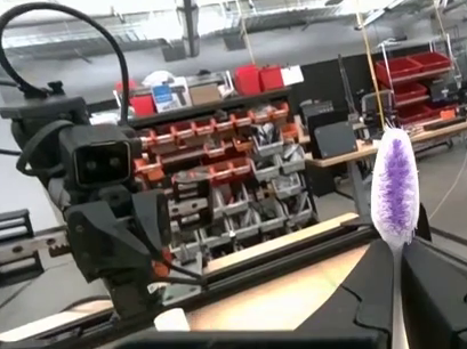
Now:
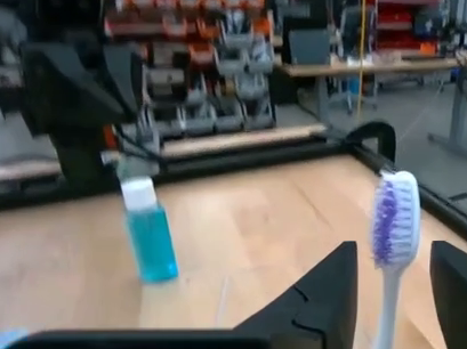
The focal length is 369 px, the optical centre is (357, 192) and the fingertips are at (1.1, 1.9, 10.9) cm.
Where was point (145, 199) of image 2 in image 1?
[175, 326]
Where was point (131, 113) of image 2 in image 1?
[157, 251]
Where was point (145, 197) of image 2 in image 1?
[175, 325]
